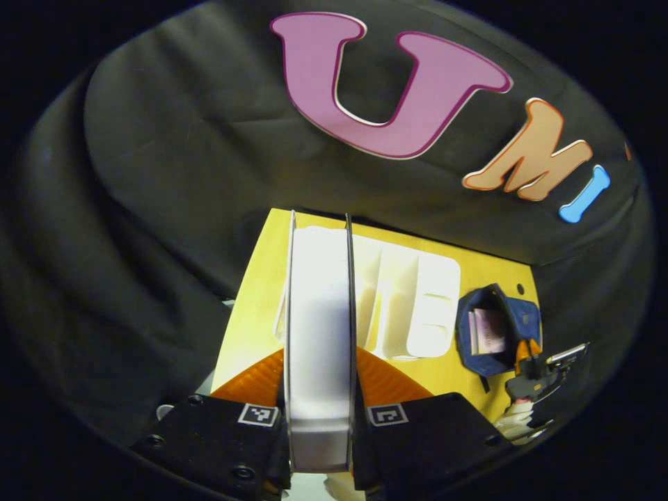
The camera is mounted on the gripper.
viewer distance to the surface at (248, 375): 9.2 cm
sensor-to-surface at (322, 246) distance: 13.4 cm
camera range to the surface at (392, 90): 25.4 cm
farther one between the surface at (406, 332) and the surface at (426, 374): the surface at (426, 374)
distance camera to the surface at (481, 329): 53.5 cm
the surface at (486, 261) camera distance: 76.7 cm
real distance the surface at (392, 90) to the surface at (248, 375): 41.5 cm
